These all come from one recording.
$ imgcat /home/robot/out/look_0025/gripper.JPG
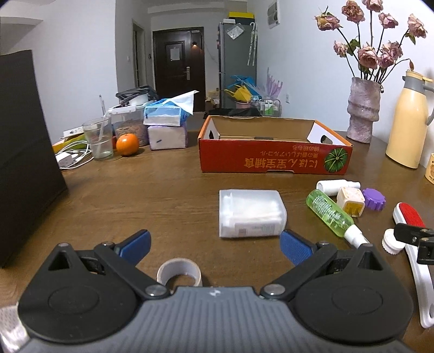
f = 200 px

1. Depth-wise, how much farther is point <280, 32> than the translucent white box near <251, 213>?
approximately 1.45 m
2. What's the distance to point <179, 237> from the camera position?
approximately 0.26 m
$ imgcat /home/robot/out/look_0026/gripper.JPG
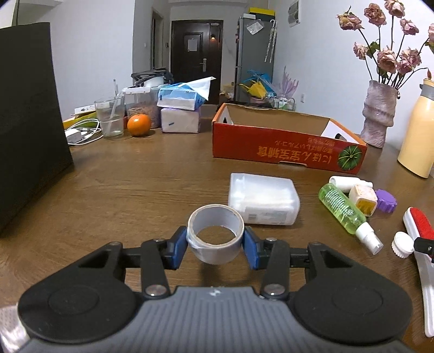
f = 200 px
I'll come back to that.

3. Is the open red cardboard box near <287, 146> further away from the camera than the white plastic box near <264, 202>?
yes
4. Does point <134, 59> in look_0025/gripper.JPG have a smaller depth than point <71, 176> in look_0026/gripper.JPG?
no
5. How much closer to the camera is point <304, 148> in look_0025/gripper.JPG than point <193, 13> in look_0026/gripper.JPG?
3.03 m
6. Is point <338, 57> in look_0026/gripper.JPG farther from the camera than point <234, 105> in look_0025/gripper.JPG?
no
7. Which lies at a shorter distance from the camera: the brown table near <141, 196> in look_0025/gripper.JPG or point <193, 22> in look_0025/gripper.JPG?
the brown table near <141, 196> in look_0025/gripper.JPG
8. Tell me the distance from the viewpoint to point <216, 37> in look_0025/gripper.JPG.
approximately 3.78 m
